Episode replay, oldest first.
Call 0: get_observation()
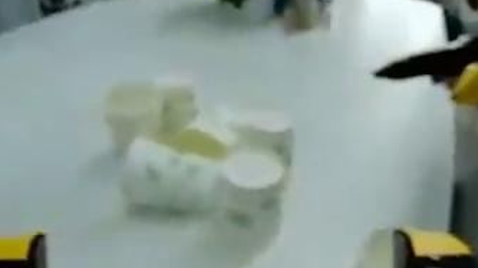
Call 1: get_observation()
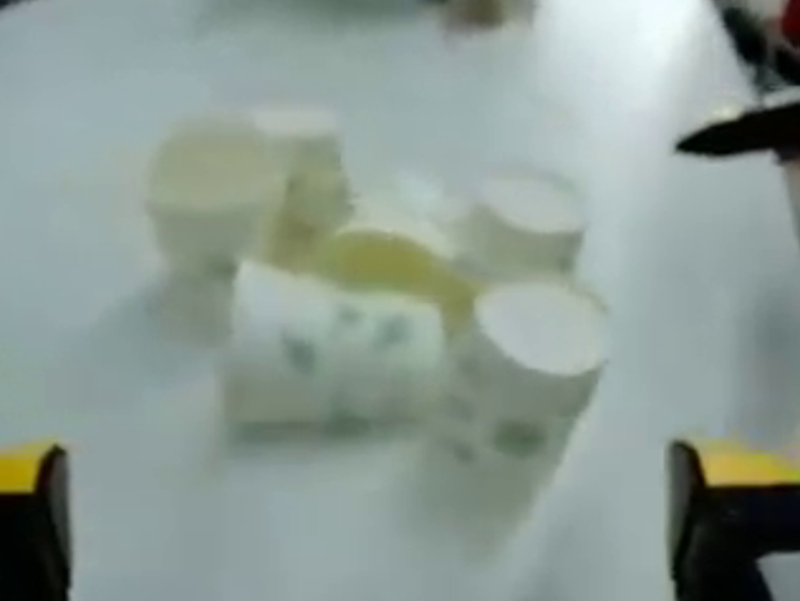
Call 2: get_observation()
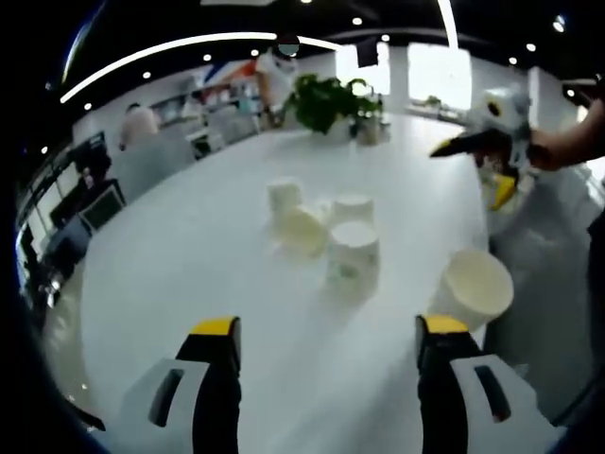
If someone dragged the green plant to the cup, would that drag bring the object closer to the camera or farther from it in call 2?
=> closer
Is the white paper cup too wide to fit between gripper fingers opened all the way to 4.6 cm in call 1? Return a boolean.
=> true
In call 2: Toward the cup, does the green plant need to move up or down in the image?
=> down
